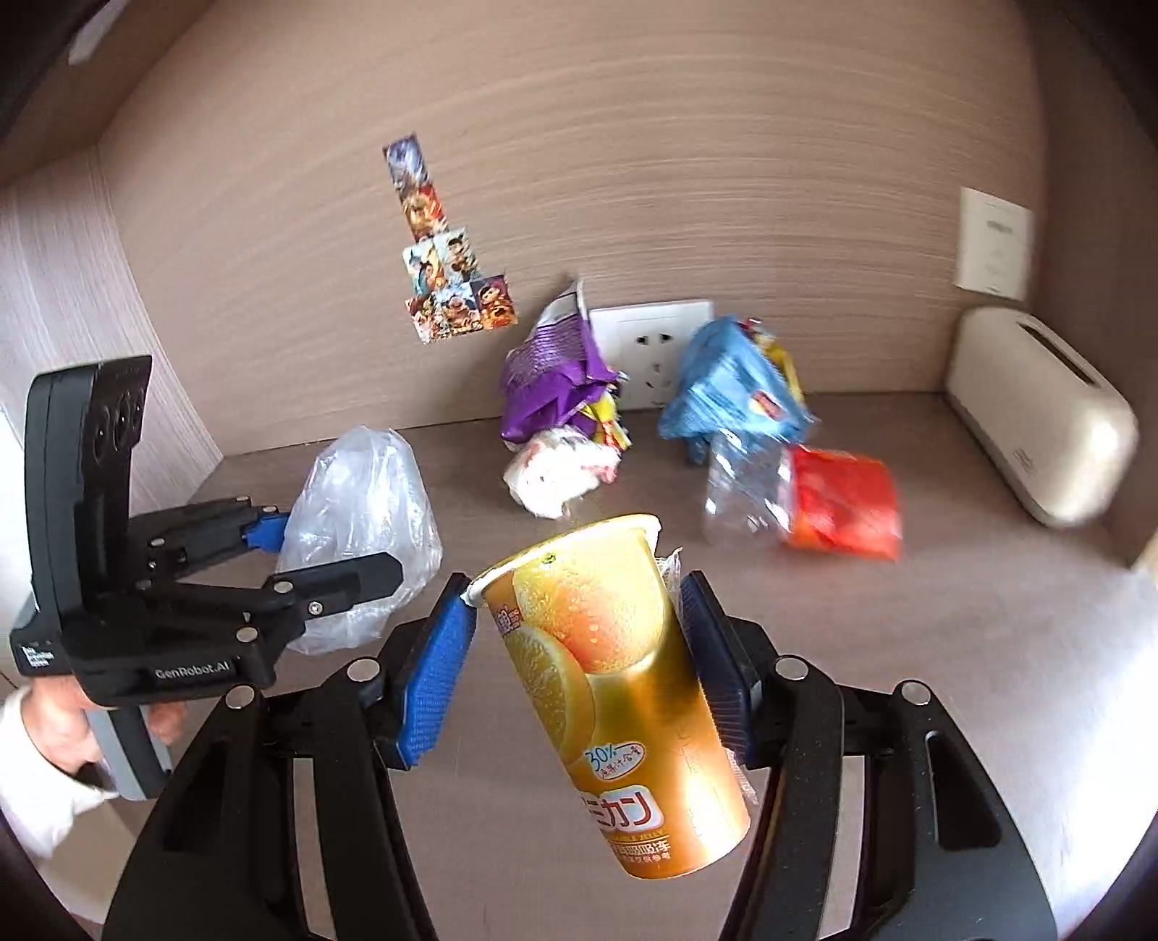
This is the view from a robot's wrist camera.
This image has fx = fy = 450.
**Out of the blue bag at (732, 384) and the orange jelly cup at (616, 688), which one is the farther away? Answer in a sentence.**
Of the blue bag at (732, 384) and the orange jelly cup at (616, 688), the more distant from the viewpoint is the blue bag.

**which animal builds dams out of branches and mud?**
Beavers build dams from branches and mud.

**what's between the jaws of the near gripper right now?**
an orange cup with fruit pictures

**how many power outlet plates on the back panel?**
There is one outlet plate on the back panel.

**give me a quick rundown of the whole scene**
A wood-look surface with panels around it has crumpled wrappers and a clear plastic bag on it, plus a cream-coloured rounded case with a slot on the right. Small colourful pictures and a power outlet are on the back panel. Black grippers are in front, one of them held by a person on the left.

